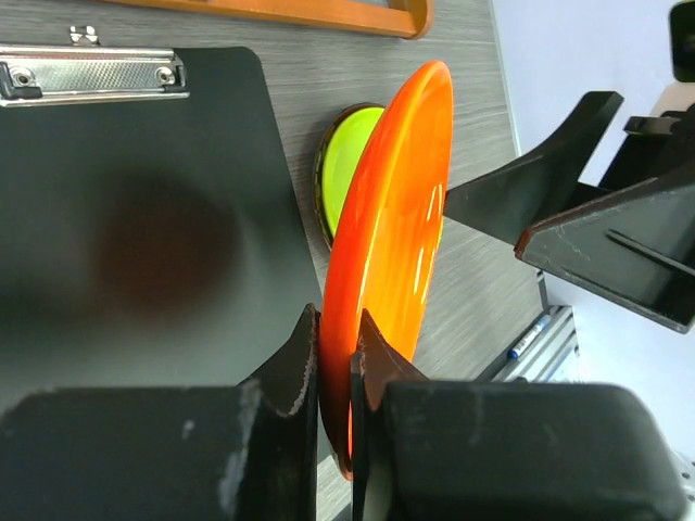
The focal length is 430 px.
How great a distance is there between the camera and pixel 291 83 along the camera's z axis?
0.322 meters

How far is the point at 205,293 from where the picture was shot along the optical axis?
27.0cm

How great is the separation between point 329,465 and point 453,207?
22.8 cm

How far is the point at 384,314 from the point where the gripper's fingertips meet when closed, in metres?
0.056

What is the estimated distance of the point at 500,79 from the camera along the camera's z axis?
56.3 centimetres

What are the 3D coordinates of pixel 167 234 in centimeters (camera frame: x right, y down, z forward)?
(-10.8, -1.7, 25.4)

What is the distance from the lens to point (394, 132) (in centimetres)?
10.9

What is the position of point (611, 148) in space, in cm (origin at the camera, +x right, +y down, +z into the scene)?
(36.4, -15.9, 58.4)

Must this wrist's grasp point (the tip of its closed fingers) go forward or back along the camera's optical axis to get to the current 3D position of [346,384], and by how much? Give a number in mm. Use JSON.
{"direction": "back", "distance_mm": 48}

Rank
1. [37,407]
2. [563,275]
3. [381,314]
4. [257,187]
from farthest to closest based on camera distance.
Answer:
[257,187]
[381,314]
[563,275]
[37,407]

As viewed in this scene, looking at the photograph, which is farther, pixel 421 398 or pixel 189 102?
pixel 189 102

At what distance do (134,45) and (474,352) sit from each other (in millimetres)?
433

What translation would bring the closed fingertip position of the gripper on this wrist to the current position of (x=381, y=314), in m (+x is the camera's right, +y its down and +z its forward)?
(0.019, 0.006, 0.049)

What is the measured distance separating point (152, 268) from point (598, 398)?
9.92 inches

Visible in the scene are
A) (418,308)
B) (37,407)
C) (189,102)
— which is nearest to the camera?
(37,407)

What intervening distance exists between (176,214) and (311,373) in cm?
20.2

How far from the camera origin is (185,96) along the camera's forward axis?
0.263 meters

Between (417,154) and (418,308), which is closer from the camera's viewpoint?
(417,154)

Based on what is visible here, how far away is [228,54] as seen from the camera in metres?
0.285

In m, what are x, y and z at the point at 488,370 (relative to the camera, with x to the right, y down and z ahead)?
(0.170, 0.131, 0.517)

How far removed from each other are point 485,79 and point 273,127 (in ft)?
1.138

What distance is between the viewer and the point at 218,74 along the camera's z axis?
28.0cm

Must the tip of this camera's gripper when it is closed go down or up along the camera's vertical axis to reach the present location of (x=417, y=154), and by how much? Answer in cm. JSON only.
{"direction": "up", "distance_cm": 6.6}

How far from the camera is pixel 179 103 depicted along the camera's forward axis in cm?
26.1

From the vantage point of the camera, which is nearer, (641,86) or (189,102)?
(189,102)

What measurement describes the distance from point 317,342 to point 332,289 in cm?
1.6

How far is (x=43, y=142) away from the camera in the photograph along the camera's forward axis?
213 millimetres
